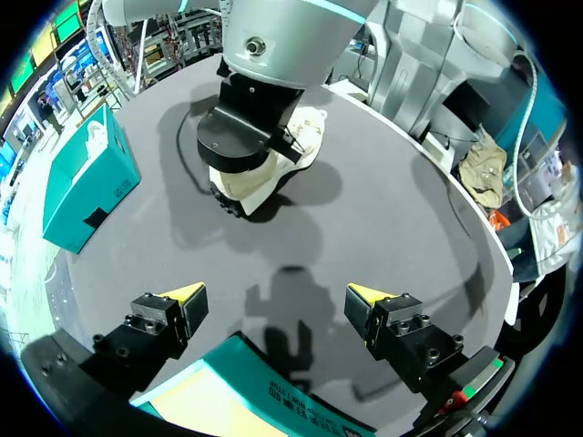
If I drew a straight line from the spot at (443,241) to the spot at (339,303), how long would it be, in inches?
11.1
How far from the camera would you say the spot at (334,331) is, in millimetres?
260
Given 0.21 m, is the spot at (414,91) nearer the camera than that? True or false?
false
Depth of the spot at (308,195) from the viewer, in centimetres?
35.5
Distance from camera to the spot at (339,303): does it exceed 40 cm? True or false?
false
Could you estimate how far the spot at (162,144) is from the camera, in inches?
16.2
